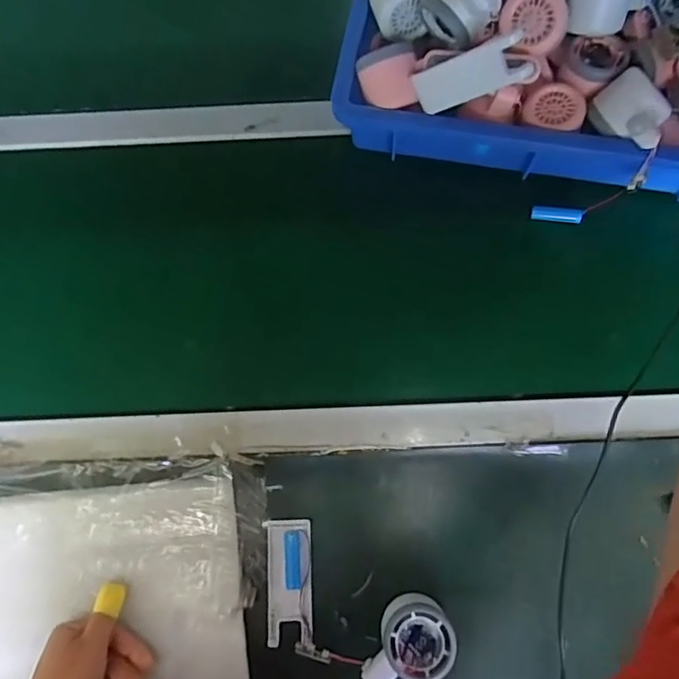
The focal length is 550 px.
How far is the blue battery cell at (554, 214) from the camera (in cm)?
56.9
